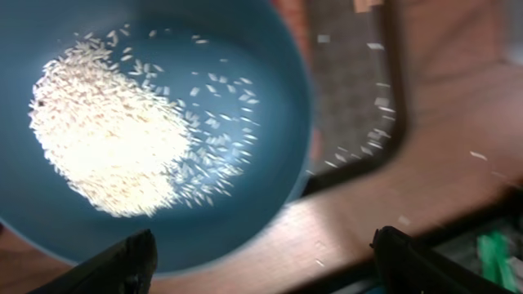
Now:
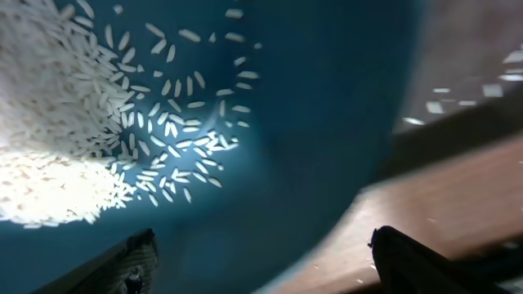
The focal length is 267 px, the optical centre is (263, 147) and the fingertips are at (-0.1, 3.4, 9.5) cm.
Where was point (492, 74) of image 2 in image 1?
[363, 139]
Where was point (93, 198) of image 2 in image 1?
[155, 200]
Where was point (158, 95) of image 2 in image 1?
[203, 143]
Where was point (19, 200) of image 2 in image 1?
[115, 197]
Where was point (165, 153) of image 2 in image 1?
[200, 173]
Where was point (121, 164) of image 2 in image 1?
[174, 179]
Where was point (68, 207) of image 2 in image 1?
[139, 204]
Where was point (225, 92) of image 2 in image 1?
[237, 144]
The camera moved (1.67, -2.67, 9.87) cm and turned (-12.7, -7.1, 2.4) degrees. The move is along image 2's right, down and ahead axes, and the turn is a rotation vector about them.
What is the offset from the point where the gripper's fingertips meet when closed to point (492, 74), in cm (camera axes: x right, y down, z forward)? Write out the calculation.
Same point in image 1: (363, 139)
Lens distortion: small
Without the rotation = (363, 139) rotated by (12.7, 7.1, -2.4) degrees = (405, 71)
Shift in x = 405 - 492 = -87 px
Pixels from centre = 405 - 263 = 142 px
Depth = (focal length * move right - pixels from centre * move ahead) / shift = (267 * 1.67 - 142 * 9.87) / (-87) = (445.89 - 1401.54) / (-87) = -955.65 / (-87) = 11.0 cm
Right of the camera: about 9.6 cm
Down from the camera: about -3.1 cm
Offset = (right, down, depth) - fingertips = (9.6, -3.1, 11.0) - (-0.1, 3.4, 9.5) = (9.7, -6.5, 1.5) cm
Between the fingers? no
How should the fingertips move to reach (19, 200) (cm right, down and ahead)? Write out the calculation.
Same point in image 1: (115, 197)
Lens distortion: small
Without the rotation = (115, 197) rotated by (12.7, 7.1, -2.4) degrees = (159, 141)
Shift in x = 159 - 19 = 140 px
Pixels from centre = 159 - 263 = -104 px
Depth = (focal length * move right - pixels from centre * move ahead) / shift = (267 * 1.67 - (-104) * 9.87) / 140 = (445.89 - (-1026.48)) / 140 = 1472.37 / 140 = 10.5 cm
Right of the camera: about -9.8 cm
Down from the camera: about 2.1 cm
Offset = (right, down, depth) - fingertips = (-9.8, 2.1, 10.5) - (-0.1, 3.4, 9.5) = (-9.7, -1.3, 1.0) cm
Between the fingers? no
